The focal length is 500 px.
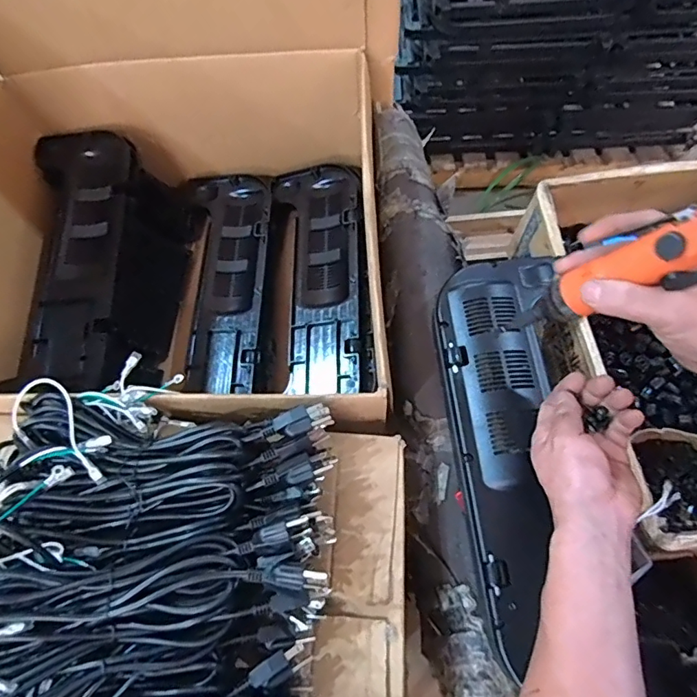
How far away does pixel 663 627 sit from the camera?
65.6 centimetres

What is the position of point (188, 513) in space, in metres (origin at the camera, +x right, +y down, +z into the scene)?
(-0.159, 0.164, 0.496)

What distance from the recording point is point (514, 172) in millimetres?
1674

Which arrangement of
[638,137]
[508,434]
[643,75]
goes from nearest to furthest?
[508,434] < [643,75] < [638,137]

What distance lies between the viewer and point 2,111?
0.788 m

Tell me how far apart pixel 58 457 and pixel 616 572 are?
51.0 cm

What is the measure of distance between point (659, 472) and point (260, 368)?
608 millimetres

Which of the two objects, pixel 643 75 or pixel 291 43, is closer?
pixel 291 43

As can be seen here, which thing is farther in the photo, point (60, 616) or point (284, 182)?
point (284, 182)

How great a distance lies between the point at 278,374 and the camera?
31.60 inches

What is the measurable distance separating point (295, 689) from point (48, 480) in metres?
0.299

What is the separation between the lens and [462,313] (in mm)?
595

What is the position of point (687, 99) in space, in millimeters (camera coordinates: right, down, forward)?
(1048, -771, 1539)

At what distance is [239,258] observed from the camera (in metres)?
0.851

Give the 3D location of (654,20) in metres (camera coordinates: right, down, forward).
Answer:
(0.782, -0.840, 1.272)

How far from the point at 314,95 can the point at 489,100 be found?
997 mm

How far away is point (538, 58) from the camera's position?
1.406 meters

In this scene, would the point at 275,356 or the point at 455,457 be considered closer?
the point at 455,457

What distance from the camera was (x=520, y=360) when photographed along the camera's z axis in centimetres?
57.0

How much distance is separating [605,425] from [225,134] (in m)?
0.789

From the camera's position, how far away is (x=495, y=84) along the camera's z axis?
1.549 m

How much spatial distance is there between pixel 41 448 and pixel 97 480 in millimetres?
75

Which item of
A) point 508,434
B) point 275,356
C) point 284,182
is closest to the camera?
point 508,434
